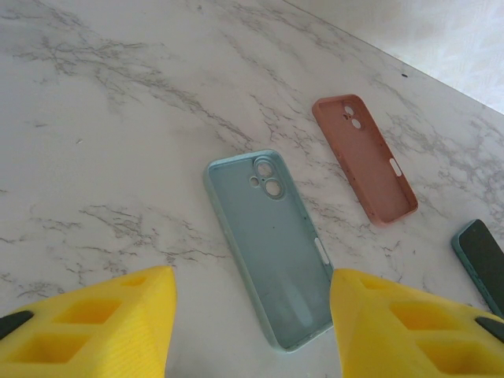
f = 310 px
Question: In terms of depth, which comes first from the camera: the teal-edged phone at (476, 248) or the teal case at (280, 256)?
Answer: the teal case

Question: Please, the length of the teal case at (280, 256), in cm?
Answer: 15.3 cm

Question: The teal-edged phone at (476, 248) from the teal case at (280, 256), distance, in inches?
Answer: 10.0 in

